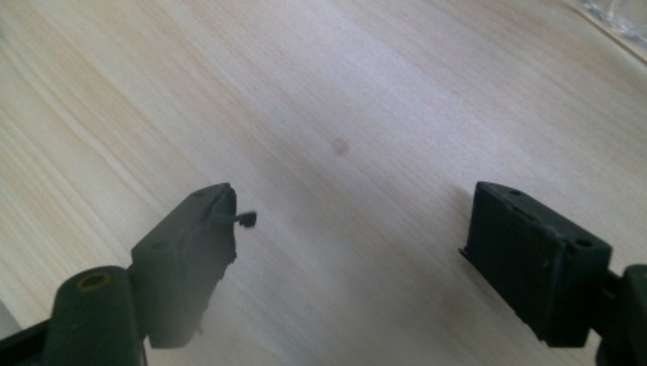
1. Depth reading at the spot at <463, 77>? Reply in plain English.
Its depth is about 113 mm.
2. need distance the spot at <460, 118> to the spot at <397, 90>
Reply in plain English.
roughly 23 mm
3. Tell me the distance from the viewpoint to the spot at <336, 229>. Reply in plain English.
Roughly 120 mm.
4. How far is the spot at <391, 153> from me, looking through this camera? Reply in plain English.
About 117 mm.
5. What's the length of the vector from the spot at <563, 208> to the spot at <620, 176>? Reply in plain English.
~19 mm
